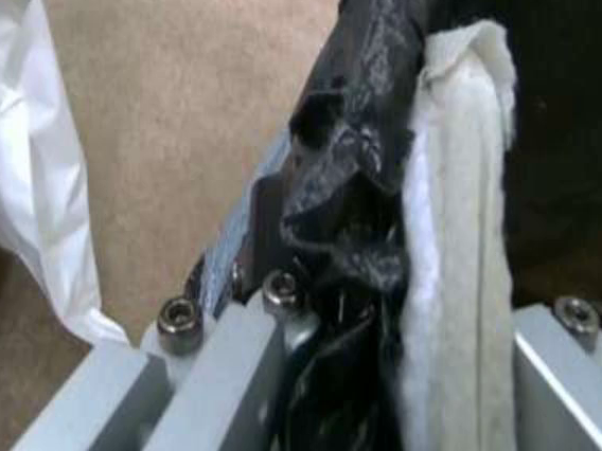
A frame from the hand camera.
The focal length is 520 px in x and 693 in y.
If I'm looking through this camera, how far away is the spot at pixel (157,34)? Answer in a sentence.
The camera sees the spot at pixel (157,34) at a depth of 0.804 metres.
Is the spot at pixel (34,126) nearer the camera than the spot at pixel (160,71), or is it the reverse? Answer in a sentence.
Of the spot at pixel (34,126) and the spot at pixel (160,71), the lower depth value goes to the spot at pixel (34,126).
Range to the spot at pixel (230,10)? Answer in a sentence.
The spot at pixel (230,10) appears at a camera distance of 0.885 metres.
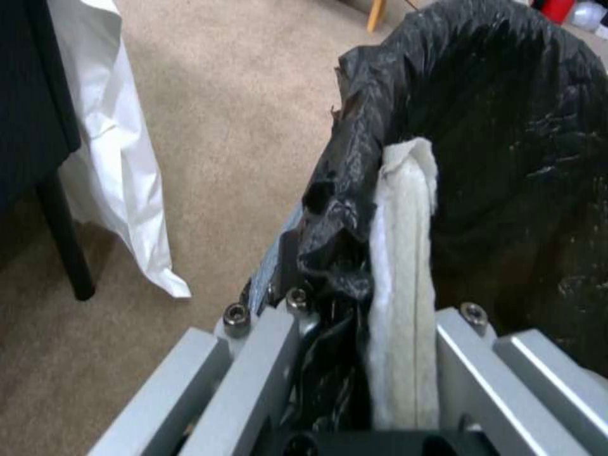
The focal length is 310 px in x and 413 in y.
If I'm looking through this camera, how far away is the spot at pixel (51,373)? Answer in a sentence.
The camera sees the spot at pixel (51,373) at a depth of 0.390 metres.
Is the spot at pixel (94,375) nearer the camera than the spot at pixel (325,132), or is it the reverse? Answer in a sentence.
Of the spot at pixel (94,375) and the spot at pixel (325,132), the lower depth value goes to the spot at pixel (94,375).
Range to the spot at pixel (593,190)? Answer in a sentence.
The spot at pixel (593,190) appears at a camera distance of 0.168 metres.
